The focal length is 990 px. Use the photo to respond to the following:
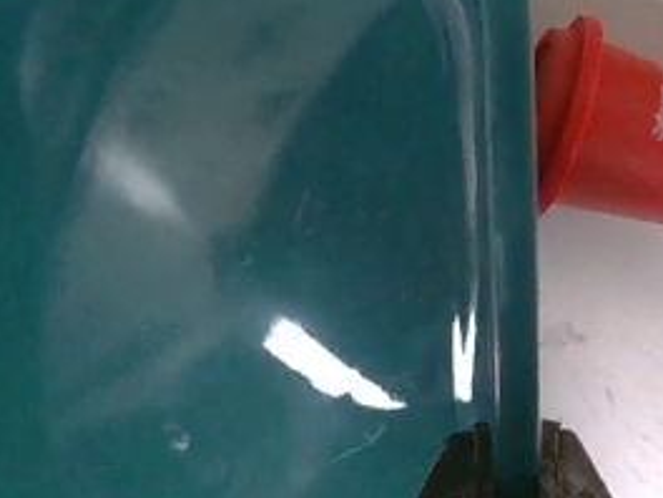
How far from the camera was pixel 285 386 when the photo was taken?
0.687 feet

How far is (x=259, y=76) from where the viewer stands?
0.205 metres

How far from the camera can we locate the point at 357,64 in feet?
0.642

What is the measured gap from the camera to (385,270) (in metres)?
0.197

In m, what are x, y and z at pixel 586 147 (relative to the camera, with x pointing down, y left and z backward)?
(-0.017, -0.042, -0.160)

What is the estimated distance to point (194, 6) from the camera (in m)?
0.207

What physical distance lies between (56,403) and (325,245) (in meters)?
0.078

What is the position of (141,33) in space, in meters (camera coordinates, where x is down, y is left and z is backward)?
(-0.044, 0.038, -0.212)

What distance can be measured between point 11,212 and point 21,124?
20 mm

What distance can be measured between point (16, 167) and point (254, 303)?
0.063 meters

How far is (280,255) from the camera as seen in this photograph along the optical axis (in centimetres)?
20.7

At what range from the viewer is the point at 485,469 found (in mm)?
115

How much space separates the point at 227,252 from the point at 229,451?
4.3 centimetres

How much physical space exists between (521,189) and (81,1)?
136 mm

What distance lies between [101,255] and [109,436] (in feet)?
0.135

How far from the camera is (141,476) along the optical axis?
226 millimetres

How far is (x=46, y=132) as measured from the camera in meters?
0.225

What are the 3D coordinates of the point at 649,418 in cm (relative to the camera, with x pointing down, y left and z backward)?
(3.5, -6.5, -19.4)
